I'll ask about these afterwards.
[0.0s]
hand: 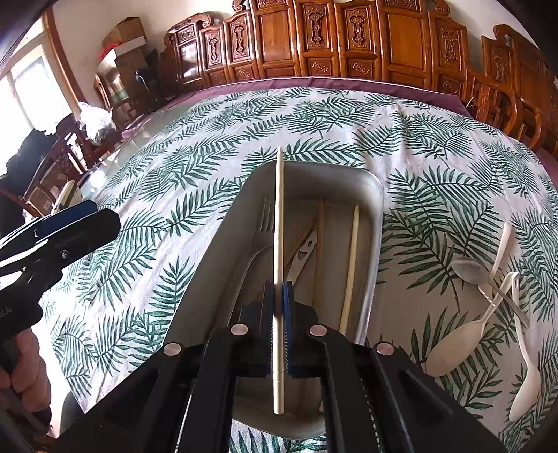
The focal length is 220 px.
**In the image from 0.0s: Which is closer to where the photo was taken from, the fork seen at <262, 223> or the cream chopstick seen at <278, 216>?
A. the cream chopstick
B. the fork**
A

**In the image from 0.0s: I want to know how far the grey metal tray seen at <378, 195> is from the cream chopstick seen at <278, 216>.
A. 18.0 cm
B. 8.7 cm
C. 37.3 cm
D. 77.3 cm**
B

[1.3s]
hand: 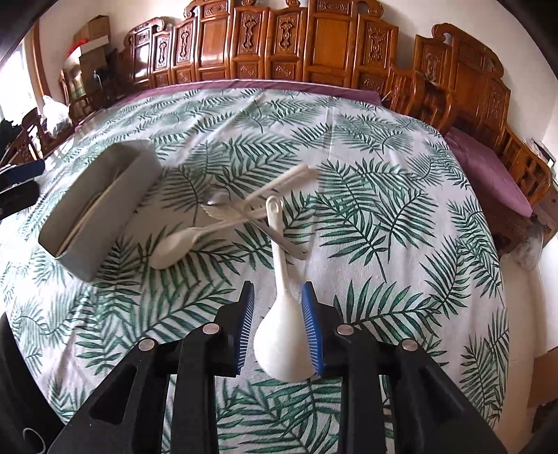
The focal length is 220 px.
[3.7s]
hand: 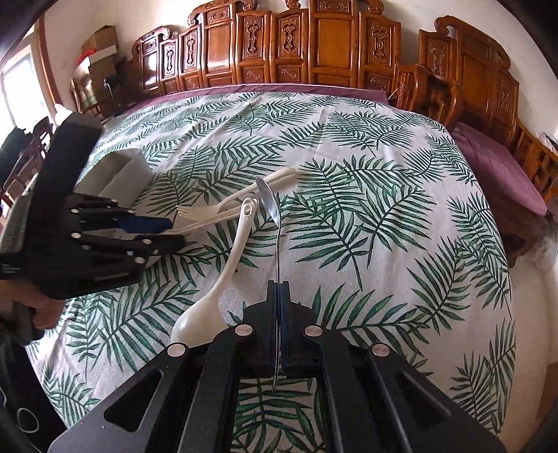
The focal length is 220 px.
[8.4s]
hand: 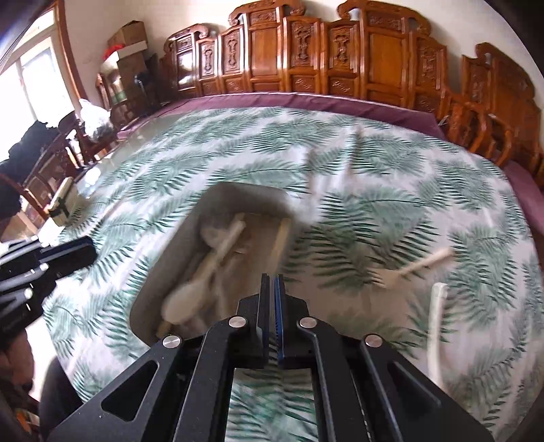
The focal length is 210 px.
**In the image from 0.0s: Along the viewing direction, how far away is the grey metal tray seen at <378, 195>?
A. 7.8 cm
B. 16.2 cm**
B

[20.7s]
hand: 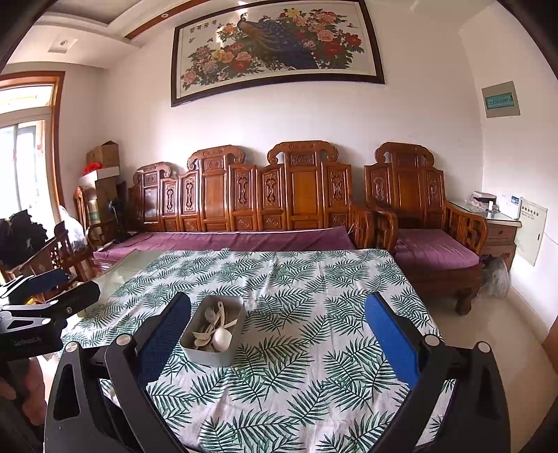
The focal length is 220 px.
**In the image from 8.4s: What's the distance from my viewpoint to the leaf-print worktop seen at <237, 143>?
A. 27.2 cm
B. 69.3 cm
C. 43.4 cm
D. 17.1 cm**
C

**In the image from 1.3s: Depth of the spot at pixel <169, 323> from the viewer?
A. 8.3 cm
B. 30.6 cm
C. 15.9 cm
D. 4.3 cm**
C

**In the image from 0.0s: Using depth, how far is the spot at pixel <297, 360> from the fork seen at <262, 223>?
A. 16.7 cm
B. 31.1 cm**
A

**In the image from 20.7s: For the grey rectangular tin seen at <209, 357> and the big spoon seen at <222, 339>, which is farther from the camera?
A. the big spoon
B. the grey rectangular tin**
A

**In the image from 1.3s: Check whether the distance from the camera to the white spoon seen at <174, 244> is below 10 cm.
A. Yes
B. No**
B

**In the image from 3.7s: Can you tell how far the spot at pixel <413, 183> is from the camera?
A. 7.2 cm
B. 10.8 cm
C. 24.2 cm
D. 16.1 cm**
C

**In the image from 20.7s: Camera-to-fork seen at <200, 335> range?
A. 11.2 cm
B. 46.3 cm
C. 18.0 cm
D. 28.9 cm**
B

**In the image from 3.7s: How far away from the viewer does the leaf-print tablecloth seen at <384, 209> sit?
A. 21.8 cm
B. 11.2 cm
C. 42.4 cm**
A

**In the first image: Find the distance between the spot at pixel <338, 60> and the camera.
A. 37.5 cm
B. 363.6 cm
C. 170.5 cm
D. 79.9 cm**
D

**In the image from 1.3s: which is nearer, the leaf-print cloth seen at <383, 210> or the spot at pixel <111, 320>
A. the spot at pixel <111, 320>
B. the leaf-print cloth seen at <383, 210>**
A

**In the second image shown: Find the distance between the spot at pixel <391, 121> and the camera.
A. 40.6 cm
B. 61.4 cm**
A

